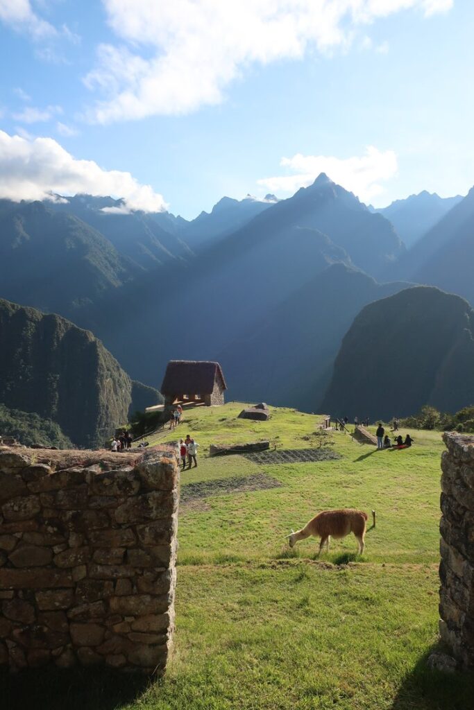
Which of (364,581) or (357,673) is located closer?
(357,673)

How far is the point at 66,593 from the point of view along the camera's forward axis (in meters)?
5.23

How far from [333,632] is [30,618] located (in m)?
4.23

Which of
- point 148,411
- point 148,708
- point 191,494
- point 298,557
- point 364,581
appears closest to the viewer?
point 148,708

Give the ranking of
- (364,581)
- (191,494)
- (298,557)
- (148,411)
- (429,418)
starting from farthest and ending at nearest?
(148,411), (429,418), (191,494), (298,557), (364,581)

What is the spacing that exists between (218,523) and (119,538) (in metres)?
8.43

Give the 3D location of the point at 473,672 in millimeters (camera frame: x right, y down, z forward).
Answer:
(2928, 3929, 5215)

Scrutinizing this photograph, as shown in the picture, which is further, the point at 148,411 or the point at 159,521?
the point at 148,411

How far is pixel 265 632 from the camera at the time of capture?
6.28 meters

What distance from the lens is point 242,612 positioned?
7.04 meters

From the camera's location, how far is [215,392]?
51.1 meters

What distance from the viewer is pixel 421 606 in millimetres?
7238

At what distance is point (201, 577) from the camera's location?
849cm

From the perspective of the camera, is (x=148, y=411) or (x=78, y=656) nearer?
(x=78, y=656)

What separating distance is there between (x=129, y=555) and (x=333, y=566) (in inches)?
210

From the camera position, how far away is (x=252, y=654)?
575 cm

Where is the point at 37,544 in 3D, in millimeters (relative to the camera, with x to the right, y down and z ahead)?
(-2454, 2338, 5191)

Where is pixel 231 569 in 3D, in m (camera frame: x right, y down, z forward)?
(-0.12, 4.51, 8.84)

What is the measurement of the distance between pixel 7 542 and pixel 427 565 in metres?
8.29

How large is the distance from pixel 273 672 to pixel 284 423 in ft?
97.1

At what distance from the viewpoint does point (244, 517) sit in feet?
44.2

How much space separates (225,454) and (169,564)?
17963 mm

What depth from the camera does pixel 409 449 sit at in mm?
22734
